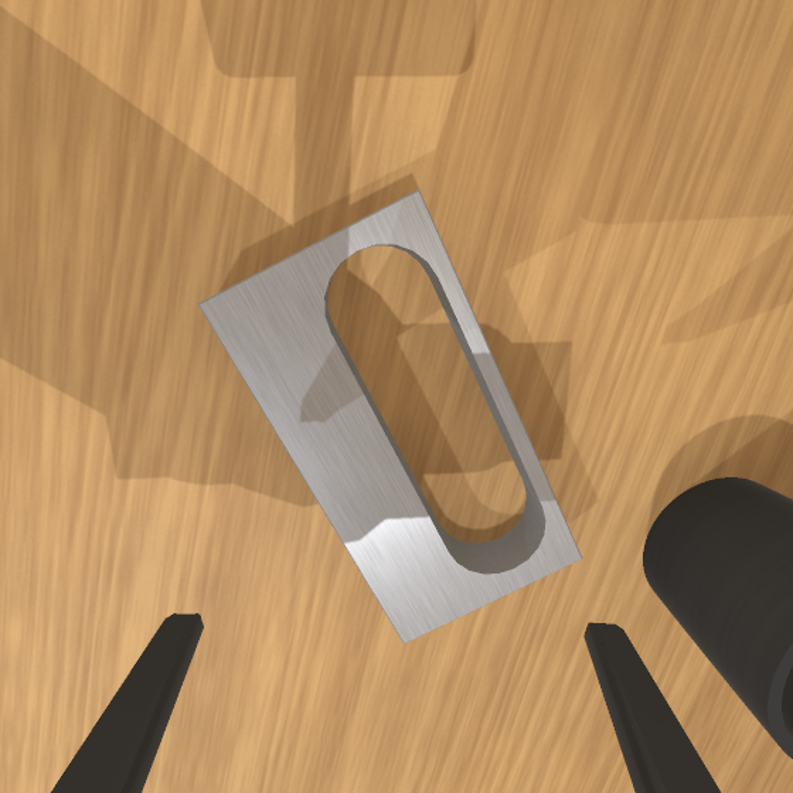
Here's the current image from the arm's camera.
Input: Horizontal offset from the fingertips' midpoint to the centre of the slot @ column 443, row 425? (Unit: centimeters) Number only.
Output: 3
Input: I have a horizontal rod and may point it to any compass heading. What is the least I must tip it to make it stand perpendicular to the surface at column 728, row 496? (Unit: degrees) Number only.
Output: 3
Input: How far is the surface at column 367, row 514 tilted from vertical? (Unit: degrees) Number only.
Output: 90
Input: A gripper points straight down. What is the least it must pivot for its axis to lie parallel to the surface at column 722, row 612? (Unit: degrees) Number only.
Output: 3
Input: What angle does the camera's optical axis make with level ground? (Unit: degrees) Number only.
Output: 74
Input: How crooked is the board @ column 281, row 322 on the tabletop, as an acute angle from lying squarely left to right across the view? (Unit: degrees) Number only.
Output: 64
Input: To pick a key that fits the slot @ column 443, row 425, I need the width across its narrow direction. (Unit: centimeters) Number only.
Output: 3
